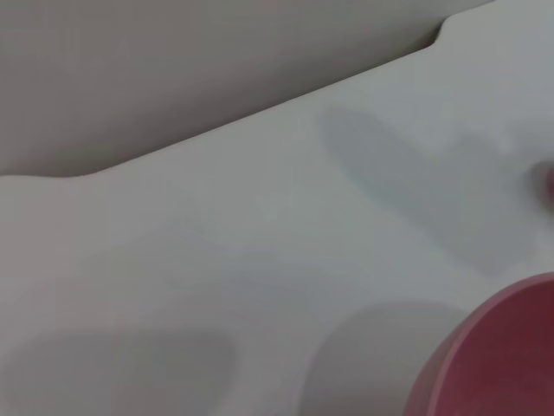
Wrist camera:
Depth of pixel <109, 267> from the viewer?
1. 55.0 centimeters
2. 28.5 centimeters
2
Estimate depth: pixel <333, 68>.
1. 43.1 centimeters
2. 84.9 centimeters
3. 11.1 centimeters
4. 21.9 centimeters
1
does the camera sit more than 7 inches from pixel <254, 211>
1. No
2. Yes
2
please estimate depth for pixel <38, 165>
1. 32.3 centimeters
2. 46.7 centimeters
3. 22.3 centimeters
1
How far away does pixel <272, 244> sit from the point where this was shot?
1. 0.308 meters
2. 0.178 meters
1
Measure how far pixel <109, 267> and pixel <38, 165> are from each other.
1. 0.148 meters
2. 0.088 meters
2
